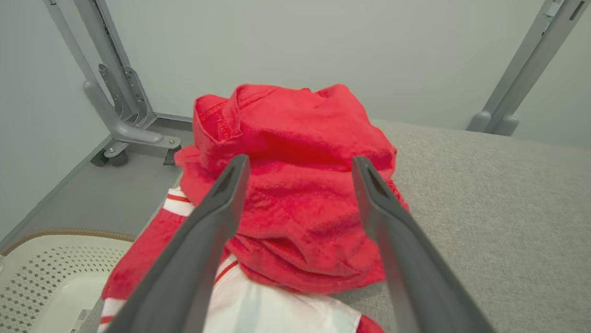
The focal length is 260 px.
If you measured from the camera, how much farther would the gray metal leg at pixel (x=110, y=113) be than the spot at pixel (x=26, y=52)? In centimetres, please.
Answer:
23 centimeters
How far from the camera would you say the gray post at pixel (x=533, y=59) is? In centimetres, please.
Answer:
49 centimeters
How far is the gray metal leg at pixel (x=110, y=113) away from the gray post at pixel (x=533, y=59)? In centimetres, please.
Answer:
105 centimeters
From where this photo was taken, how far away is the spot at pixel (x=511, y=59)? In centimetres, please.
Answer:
50 centimeters
